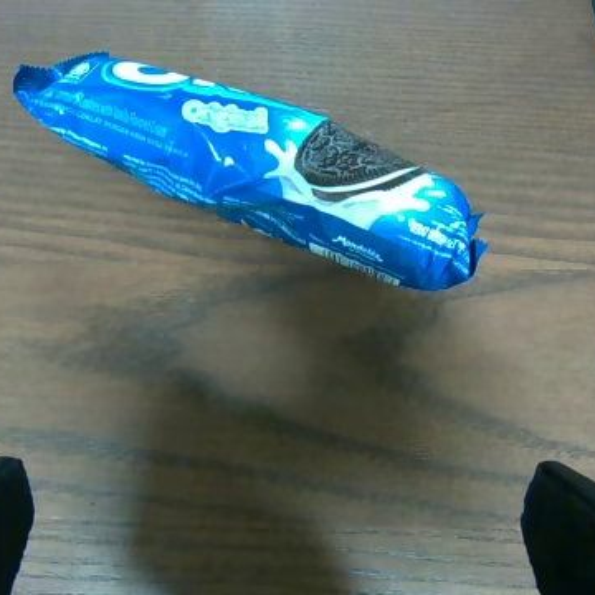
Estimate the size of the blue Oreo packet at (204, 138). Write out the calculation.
Real span ~ 18.2 cm
Edge pixels: (22, 66), (483, 250)
Span in the image = sqrt((483 - 22)**2 + (250 - 66)**2) = 496 px
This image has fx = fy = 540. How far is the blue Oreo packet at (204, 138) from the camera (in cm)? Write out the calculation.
Distance = focal length * real span / span in the image = 540 * 18.2 / 496 = 19.8 cm
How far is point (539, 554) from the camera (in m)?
0.090
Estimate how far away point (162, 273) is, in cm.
21.7
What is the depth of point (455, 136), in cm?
23.9
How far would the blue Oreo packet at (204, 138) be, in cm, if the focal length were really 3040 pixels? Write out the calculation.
Distance = focal length * real span / span in the image = 3040 * 18.2 / 496 = 111.5 cm
